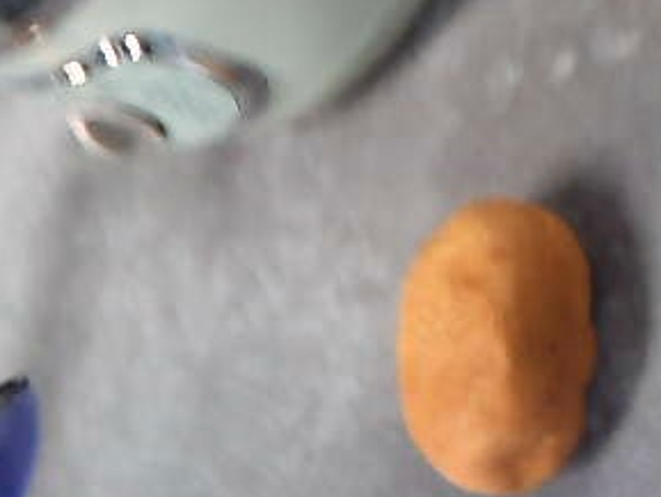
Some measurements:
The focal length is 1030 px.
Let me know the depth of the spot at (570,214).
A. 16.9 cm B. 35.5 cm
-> B
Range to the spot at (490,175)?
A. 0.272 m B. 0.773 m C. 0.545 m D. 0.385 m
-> D
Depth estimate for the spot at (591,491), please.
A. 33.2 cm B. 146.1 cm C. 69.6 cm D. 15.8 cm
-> A
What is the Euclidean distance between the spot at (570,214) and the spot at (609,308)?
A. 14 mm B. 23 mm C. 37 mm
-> C
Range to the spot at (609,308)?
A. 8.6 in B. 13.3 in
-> B
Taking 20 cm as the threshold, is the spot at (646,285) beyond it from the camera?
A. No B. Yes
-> B
